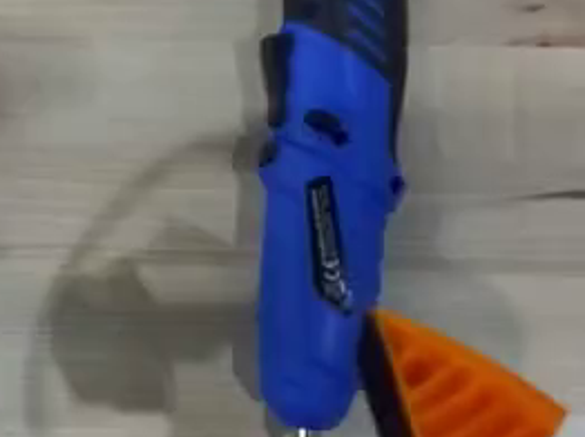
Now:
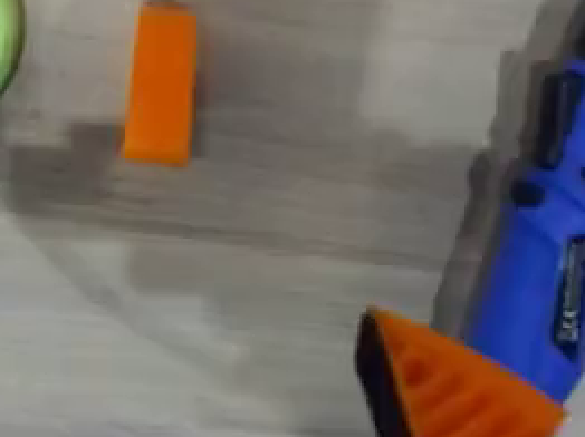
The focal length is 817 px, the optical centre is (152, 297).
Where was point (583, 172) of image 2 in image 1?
[306, 119]
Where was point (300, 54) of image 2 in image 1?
[47, 67]
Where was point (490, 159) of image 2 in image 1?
[246, 145]
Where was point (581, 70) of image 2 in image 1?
[287, 30]
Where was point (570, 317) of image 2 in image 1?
[332, 268]
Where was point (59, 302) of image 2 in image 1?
out of view
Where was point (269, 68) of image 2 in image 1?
[21, 83]
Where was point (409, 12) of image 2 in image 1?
[140, 17]
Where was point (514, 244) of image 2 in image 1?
[269, 207]
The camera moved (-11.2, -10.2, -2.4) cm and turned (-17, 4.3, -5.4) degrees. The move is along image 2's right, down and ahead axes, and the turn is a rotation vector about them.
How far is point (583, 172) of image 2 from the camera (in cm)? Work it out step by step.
In image 1: (306, 119)
Lens distortion: small
Corrected for the turn = (306, 119) rotated by (17, -4.3, 5.4) degrees = (287, -142)
Parallax in y = -142 - 172 = -314 px
Pixels from centre = -142 - 297 = -439 px
Depth = (focal length * move down - pixels from centre * move ahead) / parallax = (817 * (-10.2) - (-439) * (-2.4)) / (-314) = (-8333.4 - 1053.6) / (-314) = -9387 / (-314) = 29.9 cm
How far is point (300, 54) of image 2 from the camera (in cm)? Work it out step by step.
In image 1: (47, 67)
Lens distortion: small
Corrected for the turn = (47, 67) rotated by (17, -4.3, 5.4) degrees = (2, -247)
Parallax in y = -247 - 54 = -301 px
Pixels from centre = -247 - 297 = -544 px
Depth = (focal length * move down - pixels from centre * move ahead) / parallax = (817 * (-10.2) - (-544) * (-2.4)) / (-301) = (-8333.4 - 1305.6) / (-301) = -9639 / (-301) = 32.0 cm
